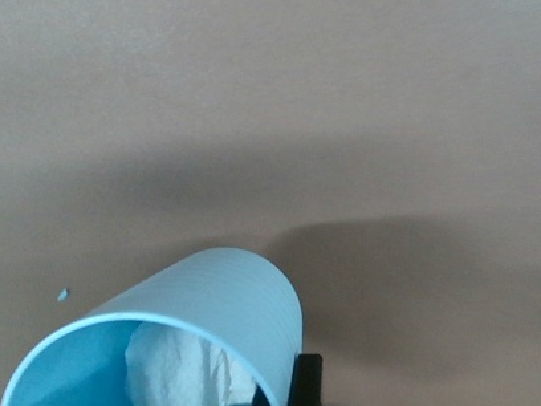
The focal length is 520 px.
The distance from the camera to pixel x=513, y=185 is 199 millimetres.
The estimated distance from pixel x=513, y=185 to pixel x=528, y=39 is 57 millimetres.
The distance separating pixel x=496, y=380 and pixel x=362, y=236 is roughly 89 millimetres.
